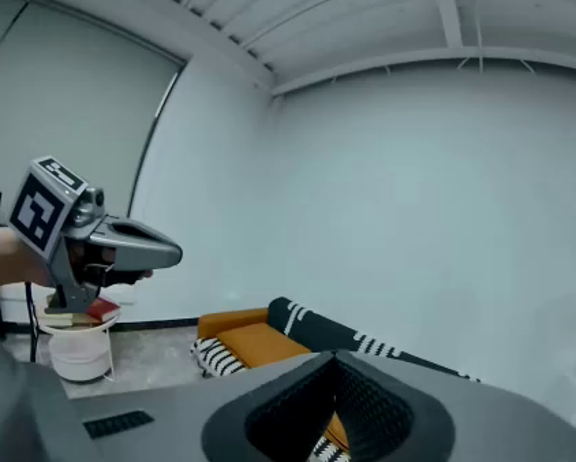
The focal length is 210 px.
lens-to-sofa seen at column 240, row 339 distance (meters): 1.17
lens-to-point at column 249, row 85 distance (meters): 2.08
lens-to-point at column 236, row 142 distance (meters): 2.10
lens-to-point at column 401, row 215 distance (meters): 1.11
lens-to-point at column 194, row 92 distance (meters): 1.76
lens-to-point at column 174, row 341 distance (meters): 1.64
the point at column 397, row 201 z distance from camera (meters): 1.15
